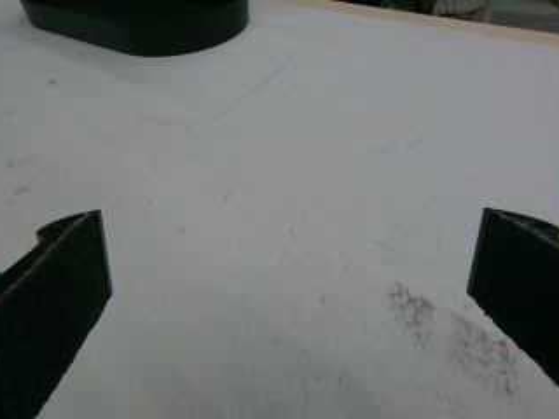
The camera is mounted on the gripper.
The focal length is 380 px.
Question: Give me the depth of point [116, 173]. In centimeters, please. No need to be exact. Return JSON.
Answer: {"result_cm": 22}

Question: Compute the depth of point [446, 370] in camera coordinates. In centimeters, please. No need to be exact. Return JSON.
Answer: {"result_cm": 14}

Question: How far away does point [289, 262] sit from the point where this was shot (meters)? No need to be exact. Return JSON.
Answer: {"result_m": 0.18}

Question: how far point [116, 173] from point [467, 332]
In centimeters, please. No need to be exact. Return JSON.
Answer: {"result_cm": 20}

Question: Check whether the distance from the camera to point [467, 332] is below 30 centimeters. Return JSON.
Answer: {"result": true}

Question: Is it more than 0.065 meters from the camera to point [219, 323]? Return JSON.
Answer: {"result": true}

